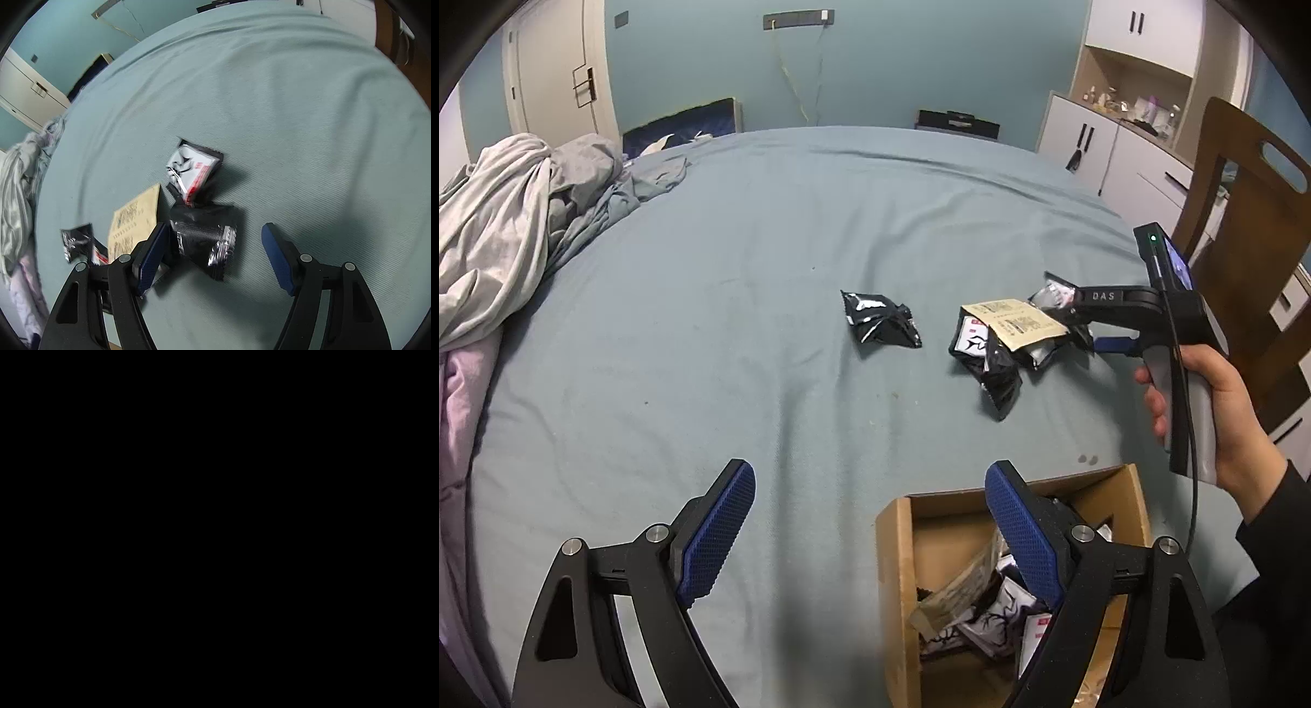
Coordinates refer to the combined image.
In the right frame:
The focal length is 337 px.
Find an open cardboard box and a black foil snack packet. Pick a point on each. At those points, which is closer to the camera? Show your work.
Open cardboard box: pixel (899, 551), depth ≈ 14.1 cm
Black foil snack packet: pixel (880, 326), depth ≈ 28.9 cm
Compare the depths: 14.1 < 28.9
Answer: open cardboard box
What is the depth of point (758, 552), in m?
0.194
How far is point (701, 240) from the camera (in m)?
0.388
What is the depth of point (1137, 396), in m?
0.295
